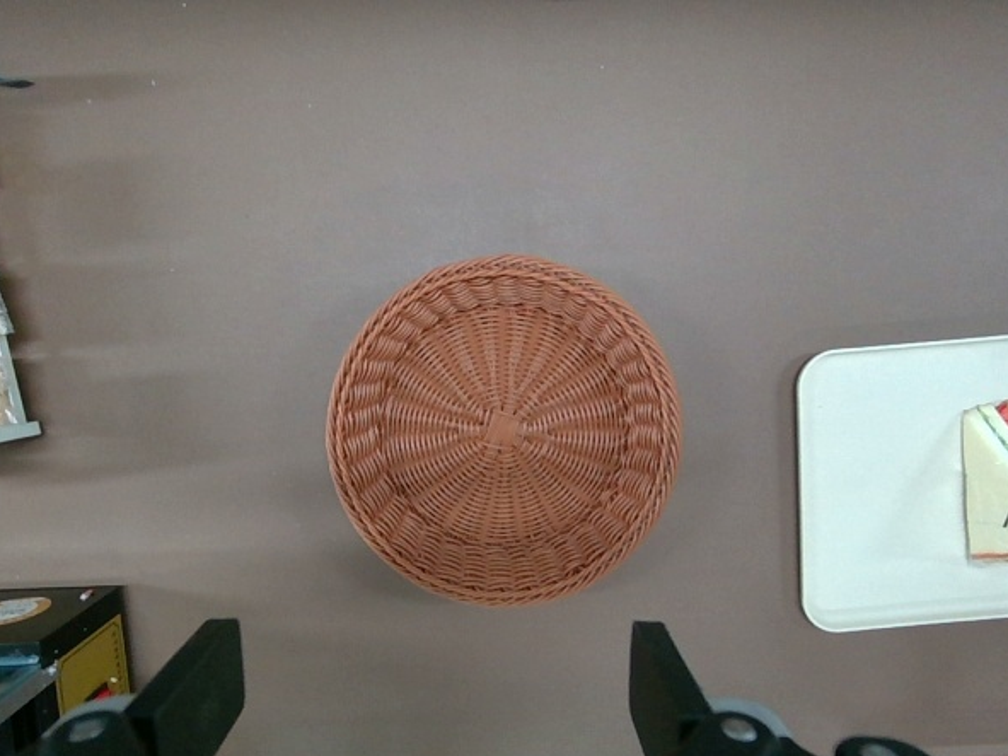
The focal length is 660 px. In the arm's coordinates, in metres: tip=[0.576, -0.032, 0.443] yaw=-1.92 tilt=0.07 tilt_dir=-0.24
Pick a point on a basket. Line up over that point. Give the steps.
Basket: pixel (504, 429)
Going straight down, the gripper lands at: (478, 432)
Error right in the image ≈ 0.022 m
Error up in the image ≈ 0.003 m
Image right, in the arm's axes = (cos(yaw), sin(yaw)) = (cos(-1.92), sin(-1.92)) = (-0.342, -0.940)
Image up, in the arm's axes = (-sin(yaw), cos(yaw)) = (0.940, -0.342)
Move = error right × image right + error up × image up = 0.022 × (-0.342, -0.940) + 0.003 × (0.940, -0.342) = (-0.005, -0.022) m
Goal = tip + move = (0.576, -0.032) + (-0.005, -0.022) = (0.571, -0.054) m
Distance to move = √((-0.005)² + (-0.022)²) = 0.023 m
Lined up to begin with (within 0.02 m)? 0.023 ≥ 0.02, so no
